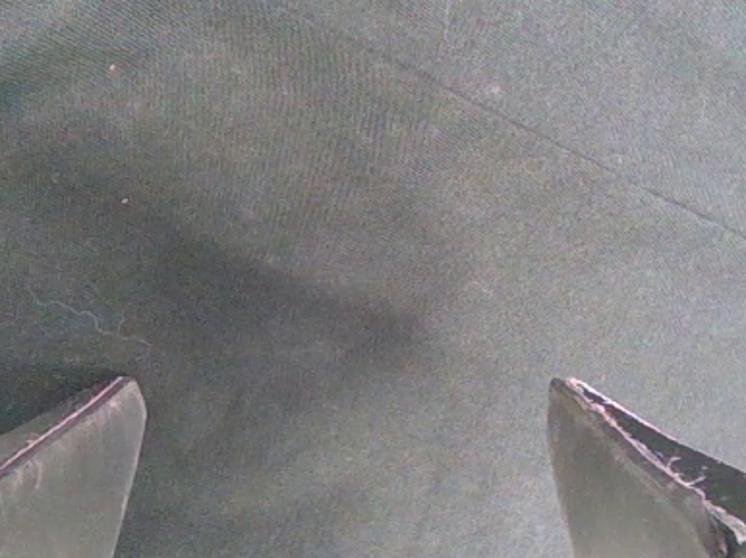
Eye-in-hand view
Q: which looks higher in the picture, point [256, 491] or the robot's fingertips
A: In the picture, the robot's fingertips appear higher than point [256, 491].
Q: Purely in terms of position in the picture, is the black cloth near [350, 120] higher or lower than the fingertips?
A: The black cloth near [350, 120] is higher in the picture.
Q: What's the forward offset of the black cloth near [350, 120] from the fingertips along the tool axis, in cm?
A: 4.5 cm in the pointing direction.
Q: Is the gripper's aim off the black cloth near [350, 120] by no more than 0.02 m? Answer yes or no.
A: no
